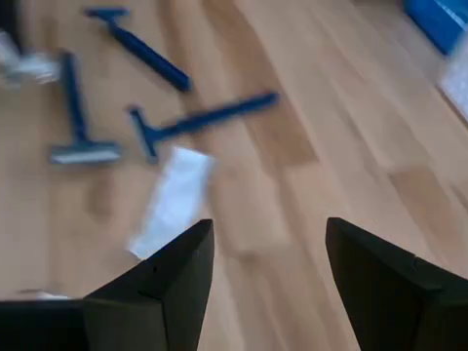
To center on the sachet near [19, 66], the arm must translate left.
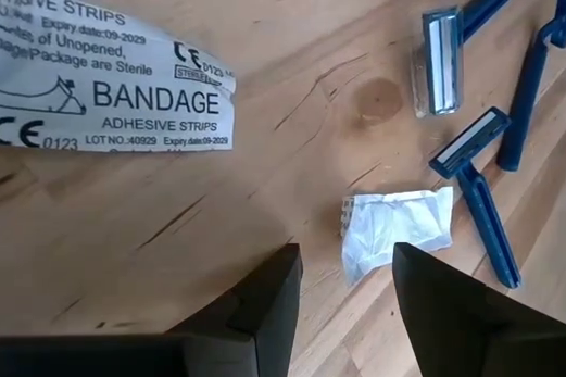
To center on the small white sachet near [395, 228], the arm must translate right.
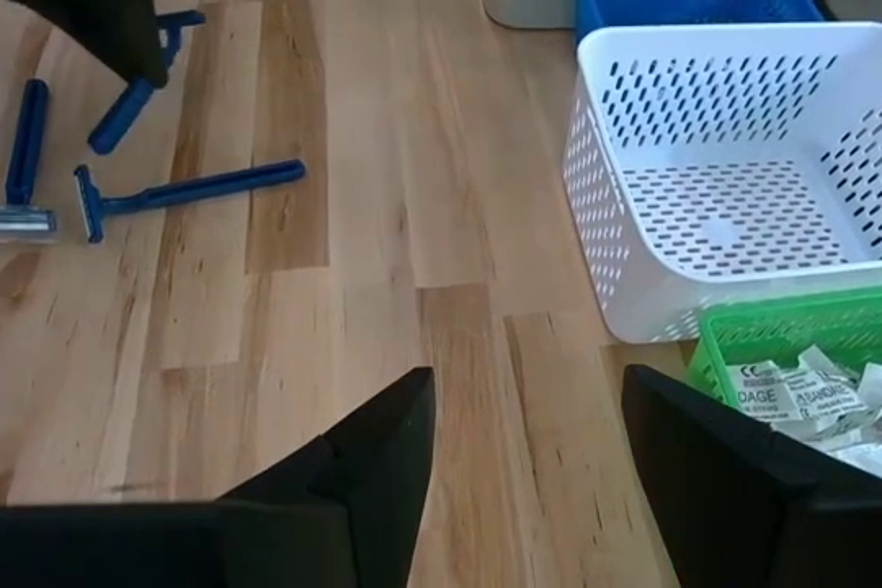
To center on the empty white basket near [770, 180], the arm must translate right.
